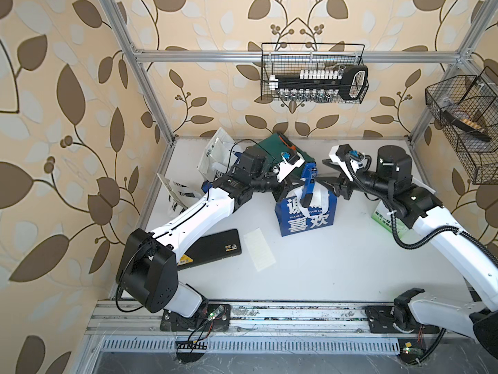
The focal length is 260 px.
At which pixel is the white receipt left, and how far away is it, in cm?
(262, 256), 88.1 cm
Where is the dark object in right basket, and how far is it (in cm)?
(458, 124), 75.2 cm
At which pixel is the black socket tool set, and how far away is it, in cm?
(346, 83), 85.3 cm
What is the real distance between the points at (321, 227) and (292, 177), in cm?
28.5
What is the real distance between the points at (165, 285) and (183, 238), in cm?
7.9
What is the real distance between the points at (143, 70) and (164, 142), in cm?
36.0
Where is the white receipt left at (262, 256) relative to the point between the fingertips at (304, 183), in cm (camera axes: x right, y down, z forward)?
-13.0, 26.1, 10.9
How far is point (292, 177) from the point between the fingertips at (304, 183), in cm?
5.7
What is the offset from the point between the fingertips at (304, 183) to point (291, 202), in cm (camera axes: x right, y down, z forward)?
-3.3, 6.6, 6.0
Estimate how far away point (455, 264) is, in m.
0.472
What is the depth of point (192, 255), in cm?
85.4
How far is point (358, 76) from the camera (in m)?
0.827
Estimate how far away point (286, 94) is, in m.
0.887
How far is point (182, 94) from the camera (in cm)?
107.9
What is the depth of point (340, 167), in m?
0.610
